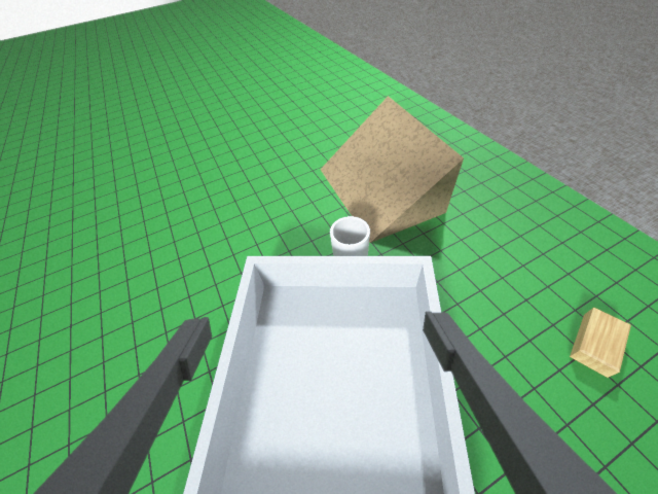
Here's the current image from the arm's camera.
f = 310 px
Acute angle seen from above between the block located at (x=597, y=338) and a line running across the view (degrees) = 51 degrees
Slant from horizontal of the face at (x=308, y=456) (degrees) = 0 degrees
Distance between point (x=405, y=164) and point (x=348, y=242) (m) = 0.096m
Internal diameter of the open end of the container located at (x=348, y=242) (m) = 0.030m
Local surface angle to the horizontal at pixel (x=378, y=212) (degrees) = 37 degrees
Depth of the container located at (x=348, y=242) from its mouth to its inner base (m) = 0.032m
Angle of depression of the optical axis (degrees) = 52 degrees
